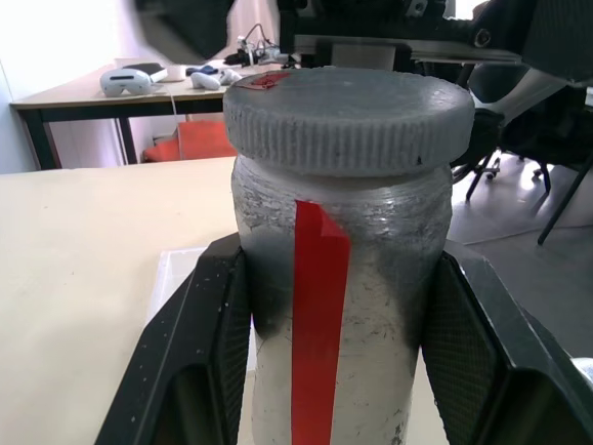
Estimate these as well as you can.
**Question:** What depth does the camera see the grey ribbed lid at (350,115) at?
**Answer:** 62 millimetres

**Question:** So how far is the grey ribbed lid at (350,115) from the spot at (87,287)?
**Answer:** 395 millimetres

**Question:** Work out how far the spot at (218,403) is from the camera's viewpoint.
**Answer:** 64 millimetres

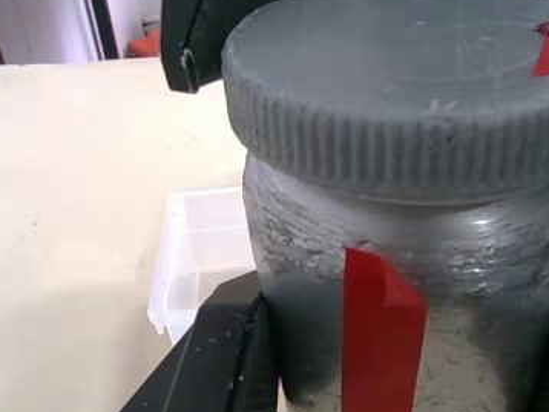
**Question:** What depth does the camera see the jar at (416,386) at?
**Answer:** 72 millimetres

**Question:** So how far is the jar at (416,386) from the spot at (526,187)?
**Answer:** 29 millimetres

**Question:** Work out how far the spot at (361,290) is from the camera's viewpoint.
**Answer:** 67 millimetres

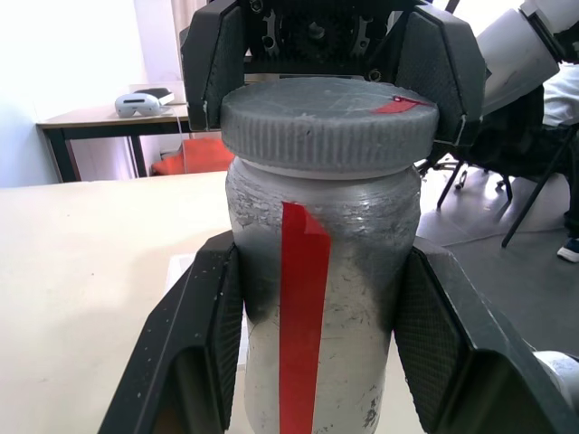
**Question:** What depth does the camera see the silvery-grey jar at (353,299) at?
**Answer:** 75 millimetres

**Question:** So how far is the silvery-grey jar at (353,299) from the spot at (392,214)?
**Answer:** 20 millimetres

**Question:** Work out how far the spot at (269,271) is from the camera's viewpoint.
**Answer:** 76 millimetres

